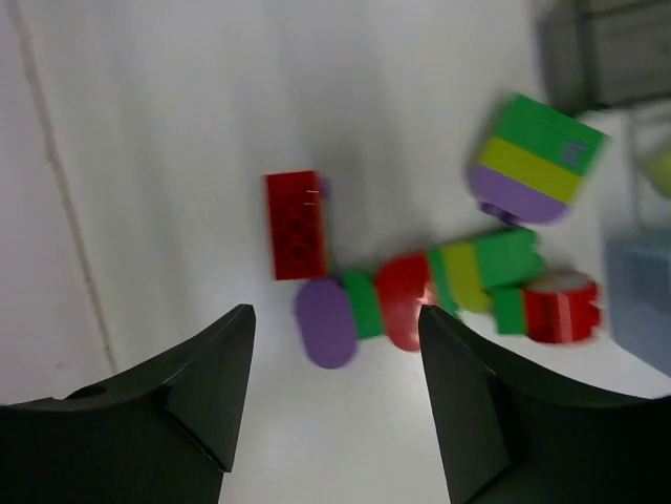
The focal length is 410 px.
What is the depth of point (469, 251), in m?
0.27
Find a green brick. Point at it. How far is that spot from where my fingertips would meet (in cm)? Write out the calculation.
Where the fingertips would meet: at (335, 317), depth ≈ 14.9 cm
Green brick: at (358, 282), depth ≈ 27.5 cm
Forward = object depth - fingertip depth = 27.5 - 14.9 = 12.6 cm
Right of the fingertips ≈ 1.3 cm
Down from the fingertips ≈ -0.4 cm
Straight-line distance = √(forward² + right² + down²) = √(12.6² + 1.3² + (-0.4)²) = 12.7 cm
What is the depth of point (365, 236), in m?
0.30
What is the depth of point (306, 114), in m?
0.30
